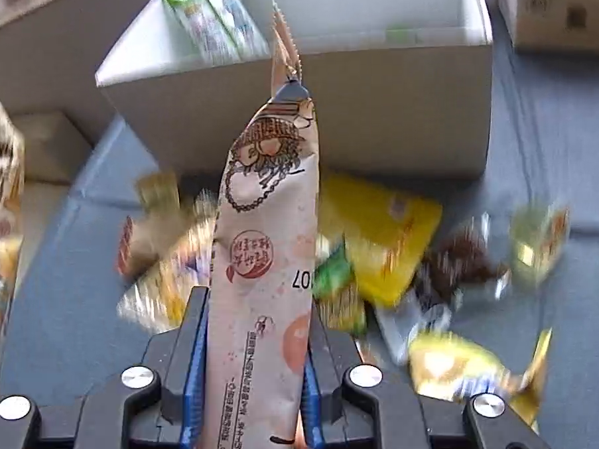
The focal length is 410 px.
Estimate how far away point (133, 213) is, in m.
0.380
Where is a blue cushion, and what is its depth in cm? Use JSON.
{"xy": [586, 167], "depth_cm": 23.3}
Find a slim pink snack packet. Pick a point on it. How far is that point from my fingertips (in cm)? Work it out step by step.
Where the fingertips would meet: pixel (250, 307), depth ≈ 12.9 cm
Slim pink snack packet: pixel (264, 299), depth ≈ 9.0 cm
Ahead = object depth − fingertip depth = 9.0 − 12.9 = -3.9 cm
Right of the fingertips ≈ 0.3 cm
Down from the fingertips ≈ -1.3 cm
Distance = √(ahead² + right² + down²) = √((-3.9)² + 0.3² + (-1.3)²) = 4.1 cm
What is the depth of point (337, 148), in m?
0.293
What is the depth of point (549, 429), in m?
0.156
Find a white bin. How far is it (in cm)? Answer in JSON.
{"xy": [387, 94], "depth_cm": 23.7}
